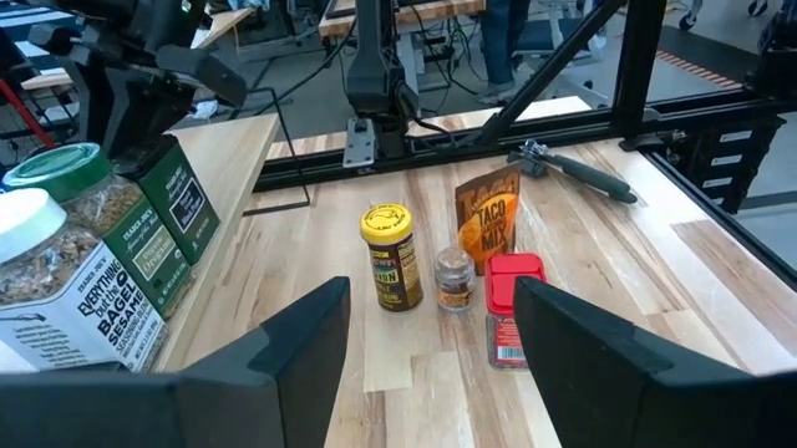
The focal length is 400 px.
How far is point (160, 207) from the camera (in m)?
0.26
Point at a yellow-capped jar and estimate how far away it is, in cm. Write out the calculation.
Location: (386, 223)
Edges: (371, 260), (414, 254)
Apparent size = √((414 - 371)² + (260 - 254)²) = 43 px
True size ≈ 4.1 cm
Depth = focal length · true size / apparent size = 400 · 4.1 / 43 = 38.1 cm
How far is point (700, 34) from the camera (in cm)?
316.2
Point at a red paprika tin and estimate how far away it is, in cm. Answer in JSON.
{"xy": [513, 265], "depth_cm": 33.9}
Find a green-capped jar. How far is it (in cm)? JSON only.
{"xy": [103, 200], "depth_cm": 21.5}
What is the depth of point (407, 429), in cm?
32.6
